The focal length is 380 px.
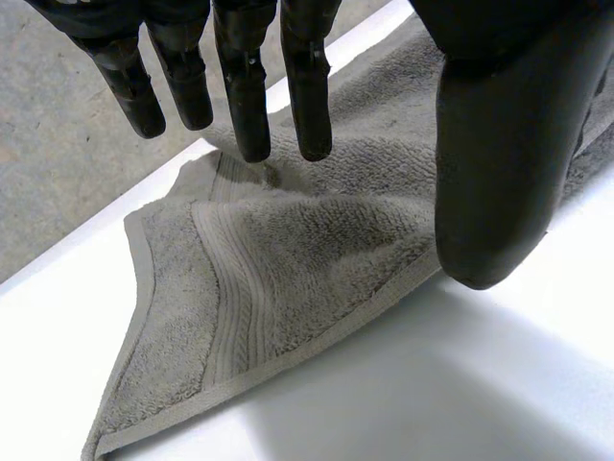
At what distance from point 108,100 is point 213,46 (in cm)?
19.9

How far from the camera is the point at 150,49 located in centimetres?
61.0

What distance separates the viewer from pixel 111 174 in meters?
0.624

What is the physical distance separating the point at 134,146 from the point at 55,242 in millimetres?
201

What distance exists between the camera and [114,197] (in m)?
0.631

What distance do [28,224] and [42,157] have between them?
0.108 metres

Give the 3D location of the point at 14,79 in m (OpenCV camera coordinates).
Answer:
(-0.419, -0.221, 0.534)

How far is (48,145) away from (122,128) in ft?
0.358

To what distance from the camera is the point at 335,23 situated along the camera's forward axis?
75.8 centimetres

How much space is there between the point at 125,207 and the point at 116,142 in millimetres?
124

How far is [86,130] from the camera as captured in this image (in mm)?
591

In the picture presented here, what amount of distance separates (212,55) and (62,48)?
22.6 cm

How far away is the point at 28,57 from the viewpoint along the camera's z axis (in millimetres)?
535

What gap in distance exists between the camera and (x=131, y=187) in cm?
64.0

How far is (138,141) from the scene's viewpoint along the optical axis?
633 millimetres

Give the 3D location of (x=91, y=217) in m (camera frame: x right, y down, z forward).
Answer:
(-0.358, -0.027, 0.619)

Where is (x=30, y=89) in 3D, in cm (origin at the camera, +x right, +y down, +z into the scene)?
(-40.5, -21.0, 54.5)

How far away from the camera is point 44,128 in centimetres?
56.4
